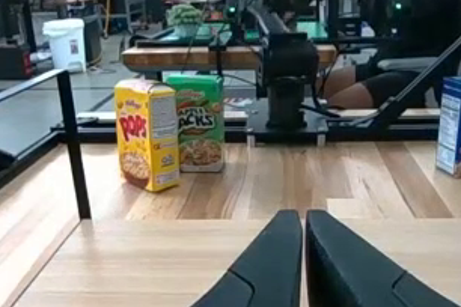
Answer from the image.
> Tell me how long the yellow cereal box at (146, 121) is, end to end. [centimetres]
approximately 14 centimetres
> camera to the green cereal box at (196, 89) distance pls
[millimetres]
approximately 623 millimetres
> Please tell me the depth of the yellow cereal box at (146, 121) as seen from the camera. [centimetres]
approximately 58 centimetres
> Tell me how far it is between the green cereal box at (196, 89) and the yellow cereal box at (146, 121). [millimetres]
approximately 81 millimetres
